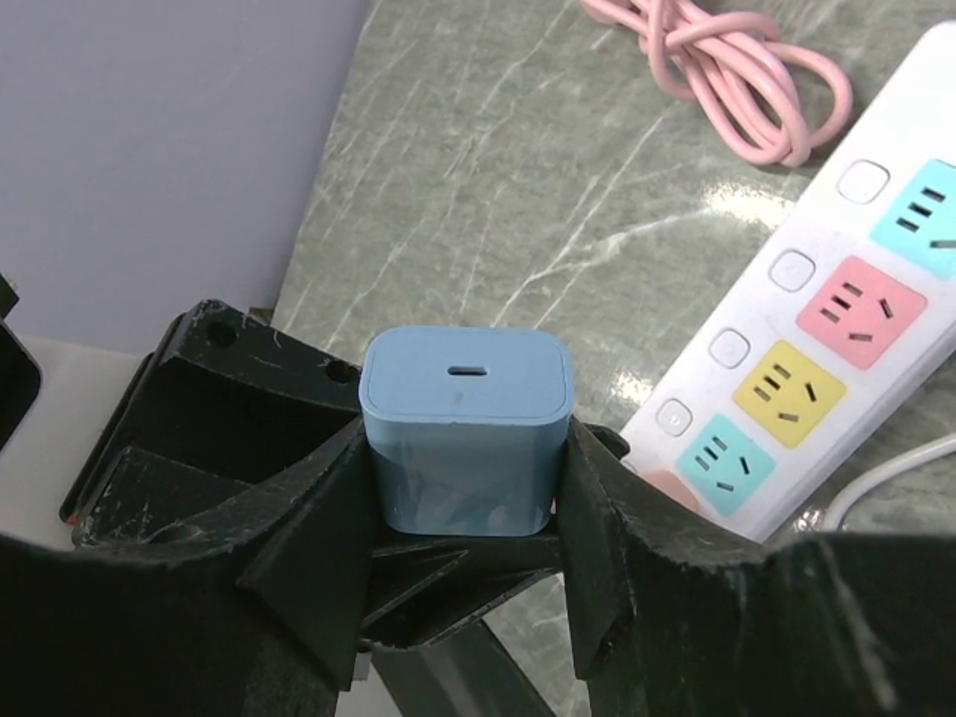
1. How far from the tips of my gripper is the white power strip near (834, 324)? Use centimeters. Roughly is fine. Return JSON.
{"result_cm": 17}
